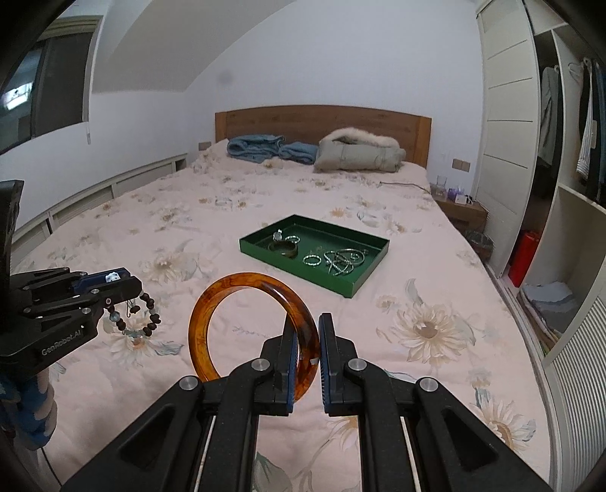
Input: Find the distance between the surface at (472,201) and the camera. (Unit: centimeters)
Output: about 144.2 centimeters
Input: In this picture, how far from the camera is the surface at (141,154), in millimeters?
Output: about 1541 millimeters
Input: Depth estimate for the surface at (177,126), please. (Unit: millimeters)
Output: about 1828 millimeters
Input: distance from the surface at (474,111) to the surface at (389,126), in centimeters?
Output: about 78.4 centimeters
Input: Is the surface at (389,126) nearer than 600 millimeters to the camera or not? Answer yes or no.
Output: no
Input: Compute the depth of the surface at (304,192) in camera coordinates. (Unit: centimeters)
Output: about 100.0 centimeters
